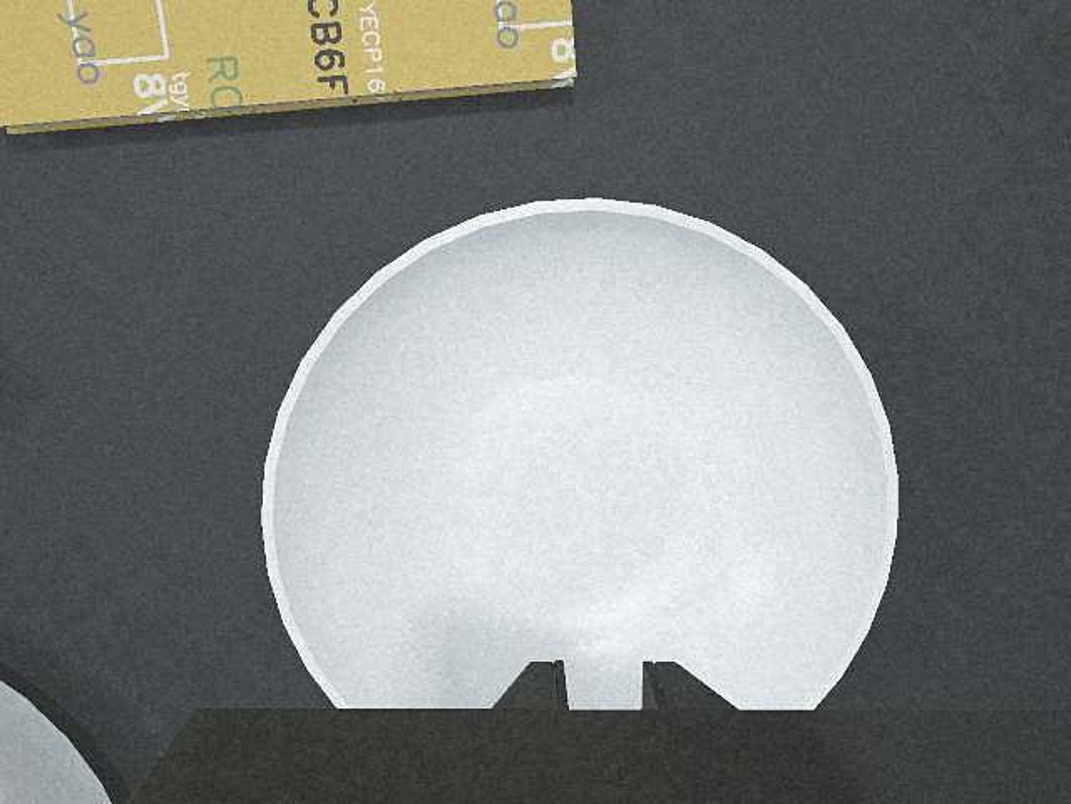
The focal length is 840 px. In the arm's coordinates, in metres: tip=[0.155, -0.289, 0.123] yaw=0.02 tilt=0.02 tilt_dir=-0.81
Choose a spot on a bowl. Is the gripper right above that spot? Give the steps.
Bowl: at (579, 469)
Where the gripper would land: (550, 442)
Gap right in the image ≈ 0.010 m
Gap up in the image ≈ -0.008 m
Image right, in the arm's axes = (cos(yaw), sin(yaw)) = (cos(0.02), sin(0.02)) = (1.000, 0.020)
Image up, in the arm's axes = (-sin(yaw), cos(yaw)) = (-0.020, 1.000)
Move = gap right · image right + gap up · image up = 0.010 · (1.000, 0.020) + (-0.008) · (-0.020, 1.000) = (0.010, -0.008) m
Goal = tip + move = (0.155, -0.289) + (0.010, -0.008) = (0.165, -0.297) m
Distance to move = √(0.010² + (-0.008)²) = 0.013 m
Lined up (within 0.02 m)? 0.013 < 0.02, so yes
